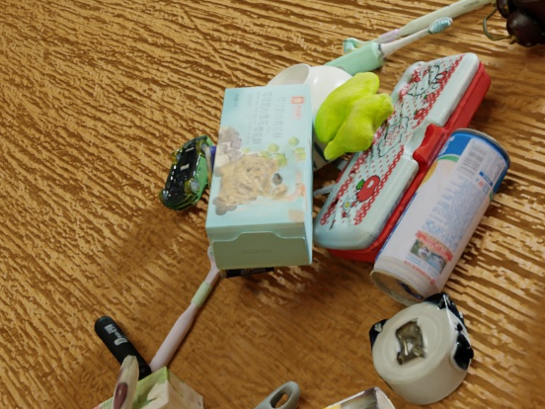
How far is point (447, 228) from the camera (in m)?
0.653
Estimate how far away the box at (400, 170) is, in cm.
74.2
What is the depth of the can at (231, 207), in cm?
79.7
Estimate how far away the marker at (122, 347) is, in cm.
79.4
